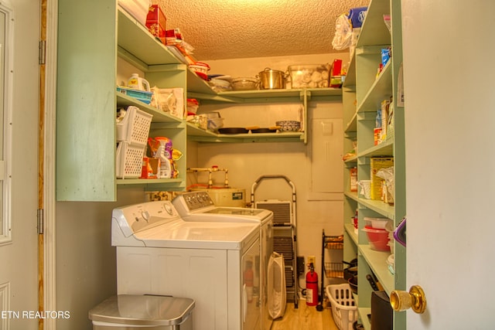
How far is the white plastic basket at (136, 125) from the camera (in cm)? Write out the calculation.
Opposite edges: (134, 106), (134, 144)
Physical size ≈ 18.4 cm
Size in pixels = 144 - 106 = 38 px
Focal length ≈ 320 px
Distance from the camera = focal length × physical size / size in pixels = 320 × 18.4 / 38 = 154.9 cm
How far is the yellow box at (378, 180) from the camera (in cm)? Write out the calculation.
Opposite edges: (380, 157), (380, 200)
Physical size ≈ 24.0 cm
Size in pixels = 200 - 157 = 43 px
Distance from the camera = focal length × physical size / size in pixels = 320 × 24.0 / 43 = 178.6 cm
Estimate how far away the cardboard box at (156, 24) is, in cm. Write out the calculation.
Opposite edges: (152, 4), (165, 43)
Physical size ≈ 23.9 cm
Size in pixels = √((165 - 152)² + (43 - 4)²) = 41 px
Distance from the camera = focal length × physical size / size in pixels = 320 × 23.9 / 41 = 186.5 cm
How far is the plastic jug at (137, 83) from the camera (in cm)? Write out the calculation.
Opposite edges: (127, 81), (150, 87)
Physical size ≈ 12.4 cm
Size in pixels = √((150 - 127)² + (87 - 81)²) = 24 px
Distance from the camera = focal length × physical size / size in pixels = 320 × 12.4 / 24 = 165.3 cm
